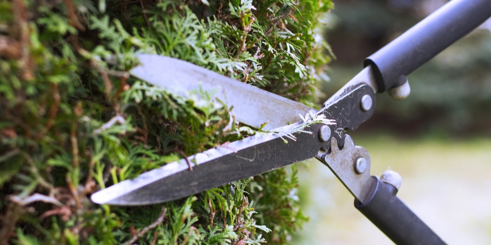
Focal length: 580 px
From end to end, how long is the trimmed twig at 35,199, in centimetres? Probably 5.0 cm.
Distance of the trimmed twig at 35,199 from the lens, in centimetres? I'd estimate 54.0 cm.
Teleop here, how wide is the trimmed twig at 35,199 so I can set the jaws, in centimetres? Looks like 0.8 cm.
